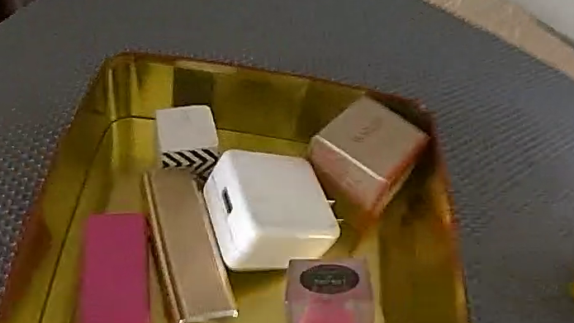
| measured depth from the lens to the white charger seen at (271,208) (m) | 0.238 |
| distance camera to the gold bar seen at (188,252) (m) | 0.229 |
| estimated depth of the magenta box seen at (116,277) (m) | 0.215 |
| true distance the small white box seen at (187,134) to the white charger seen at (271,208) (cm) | 6.3 |
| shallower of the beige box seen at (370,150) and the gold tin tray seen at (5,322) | gold tin tray |
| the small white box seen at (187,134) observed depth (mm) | 254 |
